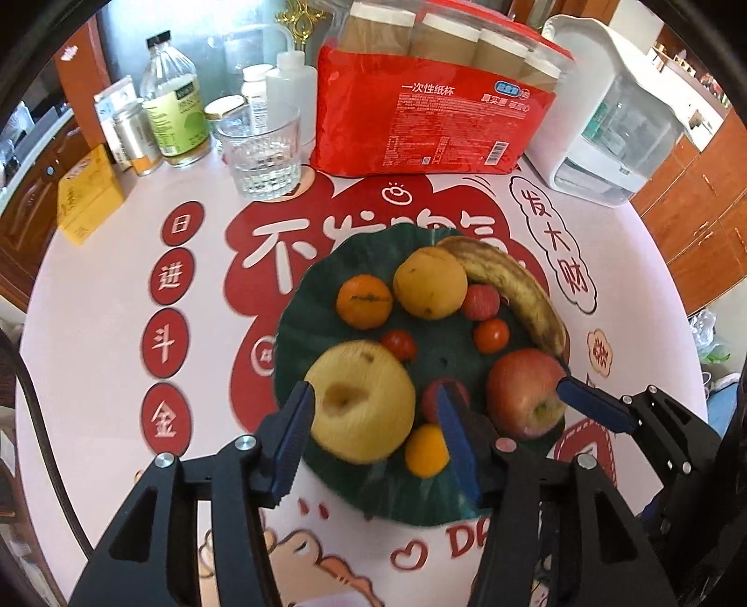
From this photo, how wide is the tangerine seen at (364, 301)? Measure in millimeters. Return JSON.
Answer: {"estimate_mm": 40}
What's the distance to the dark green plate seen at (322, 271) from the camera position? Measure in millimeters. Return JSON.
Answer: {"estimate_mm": 216}
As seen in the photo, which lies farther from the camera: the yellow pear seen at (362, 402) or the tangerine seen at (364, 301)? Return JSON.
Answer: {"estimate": "tangerine"}
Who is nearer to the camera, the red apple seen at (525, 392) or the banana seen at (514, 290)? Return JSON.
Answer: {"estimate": "red apple"}
